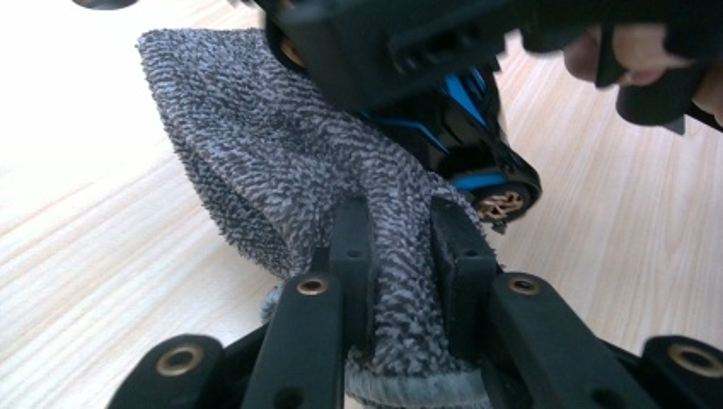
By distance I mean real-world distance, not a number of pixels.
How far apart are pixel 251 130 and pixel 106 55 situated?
217mm

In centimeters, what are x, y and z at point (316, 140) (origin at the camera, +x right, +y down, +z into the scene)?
(-1.3, -1.8, 10.3)

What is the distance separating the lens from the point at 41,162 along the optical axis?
0.198 metres

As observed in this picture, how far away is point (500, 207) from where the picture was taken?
13.1cm

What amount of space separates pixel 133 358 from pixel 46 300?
49 mm

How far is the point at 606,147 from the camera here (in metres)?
0.293

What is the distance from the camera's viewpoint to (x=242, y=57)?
4.24 inches

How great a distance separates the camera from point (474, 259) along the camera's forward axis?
0.238 ft

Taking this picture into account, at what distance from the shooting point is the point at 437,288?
84 mm

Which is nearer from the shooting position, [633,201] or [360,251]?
[360,251]

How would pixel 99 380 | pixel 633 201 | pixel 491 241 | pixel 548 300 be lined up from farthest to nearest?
pixel 633 201
pixel 491 241
pixel 99 380
pixel 548 300

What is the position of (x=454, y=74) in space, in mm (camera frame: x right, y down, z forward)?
(18, -26, 73)

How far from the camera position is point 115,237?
184 millimetres

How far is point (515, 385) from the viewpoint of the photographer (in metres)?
0.064

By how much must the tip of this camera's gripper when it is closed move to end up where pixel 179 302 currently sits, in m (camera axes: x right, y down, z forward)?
(-0.095, 0.039, 0.060)

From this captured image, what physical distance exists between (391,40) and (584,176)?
0.847 ft

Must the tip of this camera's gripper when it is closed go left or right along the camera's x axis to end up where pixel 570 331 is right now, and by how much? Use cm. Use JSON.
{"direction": "right", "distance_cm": 2.3}

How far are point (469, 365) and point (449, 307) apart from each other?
0.54 inches

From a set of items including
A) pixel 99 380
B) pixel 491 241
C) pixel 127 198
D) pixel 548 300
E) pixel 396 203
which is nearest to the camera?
pixel 548 300

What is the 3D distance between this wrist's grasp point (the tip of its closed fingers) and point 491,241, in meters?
0.131

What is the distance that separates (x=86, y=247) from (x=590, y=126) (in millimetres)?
357

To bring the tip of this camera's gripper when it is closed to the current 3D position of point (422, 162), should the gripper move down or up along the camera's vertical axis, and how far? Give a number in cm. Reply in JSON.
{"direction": "up", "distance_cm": 1.9}

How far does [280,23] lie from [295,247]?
2.12 inches

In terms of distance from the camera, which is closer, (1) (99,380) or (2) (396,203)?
(2) (396,203)

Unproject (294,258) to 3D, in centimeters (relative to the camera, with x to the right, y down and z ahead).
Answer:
(-1.8, 1.5, 10.1)

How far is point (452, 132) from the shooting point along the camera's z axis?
0.370 feet

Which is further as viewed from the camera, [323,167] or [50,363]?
[50,363]
